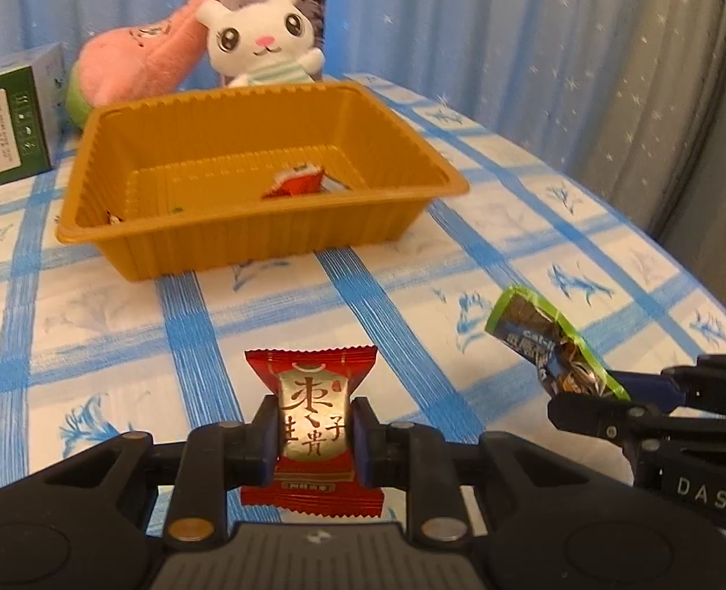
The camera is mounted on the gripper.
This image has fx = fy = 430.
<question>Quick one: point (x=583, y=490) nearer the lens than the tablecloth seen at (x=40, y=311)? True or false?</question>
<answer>true</answer>
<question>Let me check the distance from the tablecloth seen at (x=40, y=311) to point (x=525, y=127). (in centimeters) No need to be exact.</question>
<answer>~101cm</answer>
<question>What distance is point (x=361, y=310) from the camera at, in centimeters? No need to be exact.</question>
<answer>~28cm</answer>
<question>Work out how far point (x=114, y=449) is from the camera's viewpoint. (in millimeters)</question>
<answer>~78mm</answer>
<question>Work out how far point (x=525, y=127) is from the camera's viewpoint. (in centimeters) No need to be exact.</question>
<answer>~93cm</answer>
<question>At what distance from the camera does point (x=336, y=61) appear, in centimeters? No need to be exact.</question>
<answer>~74cm</answer>
